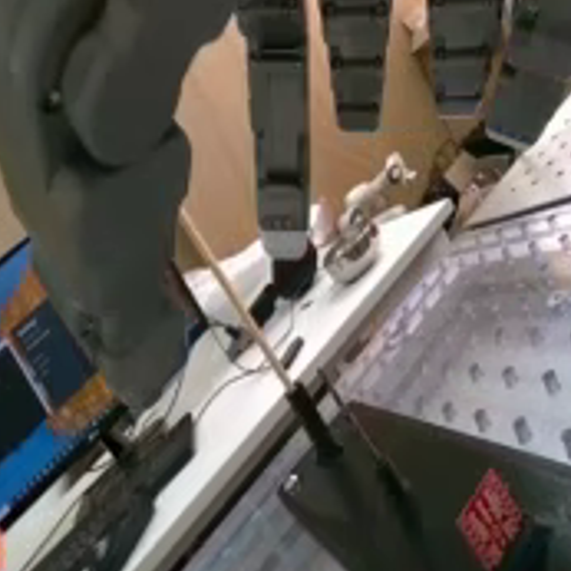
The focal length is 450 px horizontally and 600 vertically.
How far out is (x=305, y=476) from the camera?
0.912 ft

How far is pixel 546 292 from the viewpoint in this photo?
0.829 ft

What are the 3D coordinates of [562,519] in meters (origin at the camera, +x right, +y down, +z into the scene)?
(0.090, 0.058, 0.140)

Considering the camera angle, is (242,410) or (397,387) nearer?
(397,387)

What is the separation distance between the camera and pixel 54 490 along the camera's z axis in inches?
50.55

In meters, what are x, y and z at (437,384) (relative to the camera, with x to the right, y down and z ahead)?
(0.091, 0.045, 0.265)

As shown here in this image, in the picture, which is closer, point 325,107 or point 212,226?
point 212,226

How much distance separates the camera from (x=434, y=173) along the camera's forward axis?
3.173 meters

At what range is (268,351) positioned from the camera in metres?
0.273

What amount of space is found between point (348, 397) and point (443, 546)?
173 millimetres

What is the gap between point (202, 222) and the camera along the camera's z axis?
8.258ft

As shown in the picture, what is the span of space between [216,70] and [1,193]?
1.217 metres

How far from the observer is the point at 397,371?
1.030 feet

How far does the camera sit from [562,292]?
24.1cm

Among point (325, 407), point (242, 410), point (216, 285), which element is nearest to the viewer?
point (325, 407)

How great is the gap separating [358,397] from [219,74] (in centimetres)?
252.5

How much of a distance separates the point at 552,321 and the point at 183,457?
0.606 metres

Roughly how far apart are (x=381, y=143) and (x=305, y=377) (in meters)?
2.612

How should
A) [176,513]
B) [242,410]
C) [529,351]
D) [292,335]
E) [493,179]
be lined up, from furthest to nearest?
[493,179], [292,335], [242,410], [176,513], [529,351]

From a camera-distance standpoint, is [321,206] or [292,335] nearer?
[292,335]

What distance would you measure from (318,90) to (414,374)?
2.773 metres

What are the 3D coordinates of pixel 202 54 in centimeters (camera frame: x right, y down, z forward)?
(-46.3, -98.7, 259.6)

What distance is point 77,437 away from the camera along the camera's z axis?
903 mm
